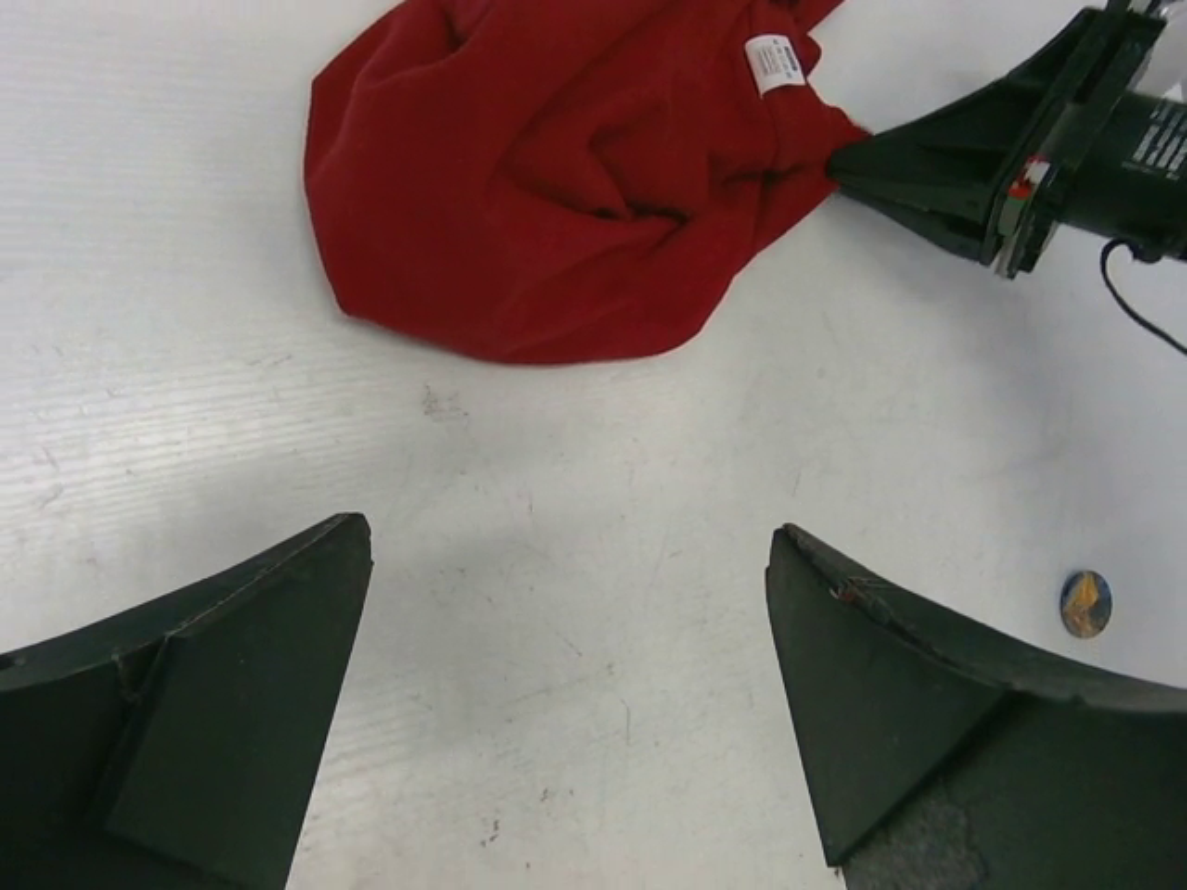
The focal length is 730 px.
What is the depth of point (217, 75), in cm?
26.3
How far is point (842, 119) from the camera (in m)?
0.344
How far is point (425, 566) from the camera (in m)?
0.287
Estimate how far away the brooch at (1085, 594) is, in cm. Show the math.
Real span ≈ 4.4 cm
Endpoints: (1085, 570), (1085, 638)
Apparent span = 638 - 570 = 68 px
Distance from the camera = focal length * real span / apparent span = 730 * 4.4 / 68 = 47.2 cm
